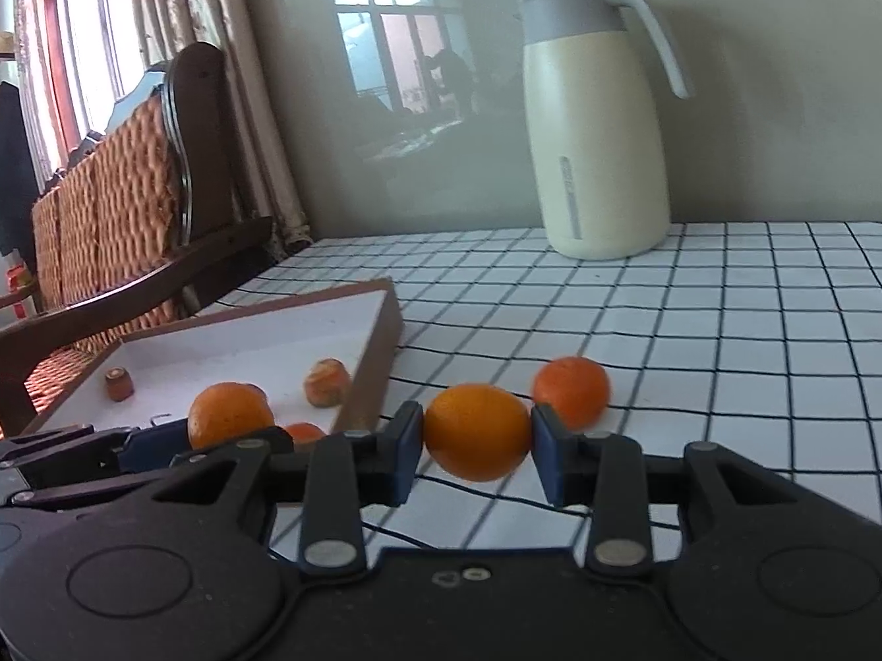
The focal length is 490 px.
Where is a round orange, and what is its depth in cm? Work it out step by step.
Location: (476, 428)
Edges: (477, 383), (477, 481)
Apparent span = 481 - 383 = 98 px
Physical span ≈ 2.7 cm
Depth = focal length × physical span / apparent span = 490 × 2.7 / 98 = 13.5 cm
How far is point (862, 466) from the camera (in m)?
0.171
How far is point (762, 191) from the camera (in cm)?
47.4
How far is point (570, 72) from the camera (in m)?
0.399
